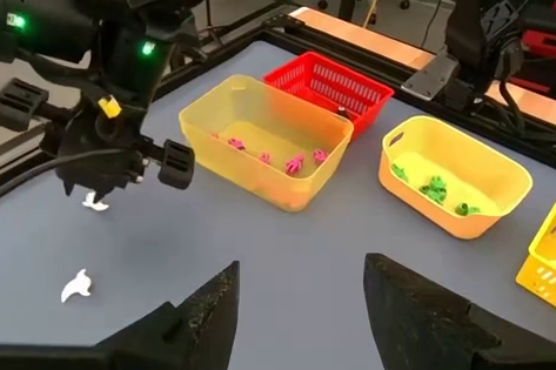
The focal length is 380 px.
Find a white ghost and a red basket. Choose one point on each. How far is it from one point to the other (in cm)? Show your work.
White ghost: at (79, 284), depth: about 37.2 cm
Red basket: at (316, 79), depth: about 59.2 cm
Difference in the image plane: about 38.3 cm
Depth difference = 59.2 - 37.2 = 22.0 cm
Straight-line distance = sqrt(difference in the image plane^2 + depth difference^2) = sqrt(38.3^2 + 22.0^2) = 44.2 cm
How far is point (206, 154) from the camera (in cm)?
46.4
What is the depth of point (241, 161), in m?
0.428
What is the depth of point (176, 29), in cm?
29.7
